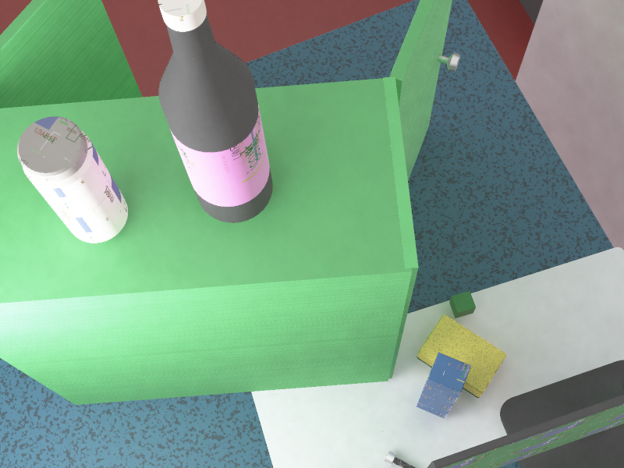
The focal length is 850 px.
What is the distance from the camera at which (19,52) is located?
94.7 cm

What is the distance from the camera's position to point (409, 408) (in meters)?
1.253

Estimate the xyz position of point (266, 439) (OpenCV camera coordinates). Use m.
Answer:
(-0.066, 0.299, 1.244)

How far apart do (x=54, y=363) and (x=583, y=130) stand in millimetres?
1204

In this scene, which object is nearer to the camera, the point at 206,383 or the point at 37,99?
the point at 37,99

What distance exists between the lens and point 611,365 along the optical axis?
1255 millimetres

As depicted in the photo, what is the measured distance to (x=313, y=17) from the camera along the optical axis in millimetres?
2392

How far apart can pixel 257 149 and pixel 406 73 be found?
24.7 centimetres

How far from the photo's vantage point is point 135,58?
2364 millimetres

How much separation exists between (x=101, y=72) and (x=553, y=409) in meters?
0.786

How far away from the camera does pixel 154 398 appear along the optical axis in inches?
49.85

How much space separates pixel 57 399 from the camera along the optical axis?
1277mm

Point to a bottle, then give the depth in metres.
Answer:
(214, 117), 0.653 metres

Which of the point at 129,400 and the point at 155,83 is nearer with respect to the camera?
the point at 129,400

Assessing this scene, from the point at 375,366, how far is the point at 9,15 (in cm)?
176.7

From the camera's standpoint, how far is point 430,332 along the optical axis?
1294mm

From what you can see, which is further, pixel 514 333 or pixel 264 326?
pixel 514 333

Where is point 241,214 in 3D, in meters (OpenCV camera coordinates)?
(-0.068, -0.018, 0.819)

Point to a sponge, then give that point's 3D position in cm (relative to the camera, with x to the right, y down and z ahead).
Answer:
[465,351], at (22.3, 17.1, 124.2)
